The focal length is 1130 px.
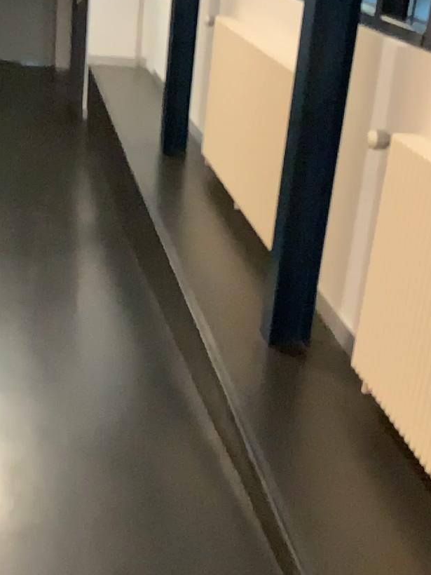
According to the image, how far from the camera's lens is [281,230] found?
13.3 ft

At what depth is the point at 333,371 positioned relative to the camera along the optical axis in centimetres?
393

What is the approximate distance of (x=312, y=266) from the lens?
4.05 meters

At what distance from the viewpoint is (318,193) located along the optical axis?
4.01 m

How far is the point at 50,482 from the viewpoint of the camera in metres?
3.24

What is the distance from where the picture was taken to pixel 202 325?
4.35 m

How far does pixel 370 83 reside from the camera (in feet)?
13.3

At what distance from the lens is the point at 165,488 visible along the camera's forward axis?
10.8 feet

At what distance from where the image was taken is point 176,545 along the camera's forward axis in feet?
9.61
